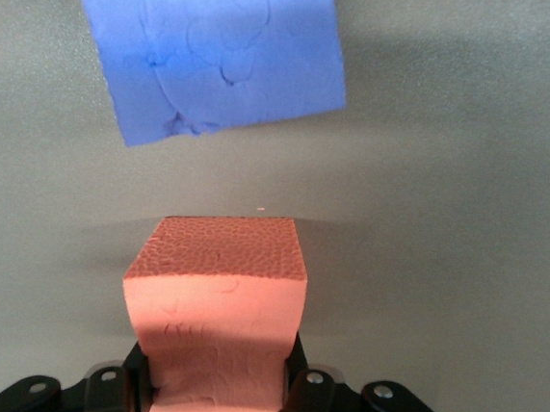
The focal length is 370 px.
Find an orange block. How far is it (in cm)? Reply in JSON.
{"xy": [215, 300], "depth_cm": 12.2}
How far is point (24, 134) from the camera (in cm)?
16.3
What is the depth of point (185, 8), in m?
0.090
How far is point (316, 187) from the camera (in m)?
0.165
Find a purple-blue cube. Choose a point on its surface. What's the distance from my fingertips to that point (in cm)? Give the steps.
Where the fingertips would meet: pixel (221, 358), depth ≈ 16.4 cm
Purple-blue cube: pixel (222, 54), depth ≈ 9.3 cm
Ahead = object depth − fingertip depth = 9.3 − 16.4 = -7.1 cm
Right of the fingertips ≈ 0.5 cm
Down from the fingertips ≈ -10.3 cm
Total distance = √(ahead² + right² + down²) = √((-7.1)² + 0.5² + (-10.3)²) = 12.5 cm
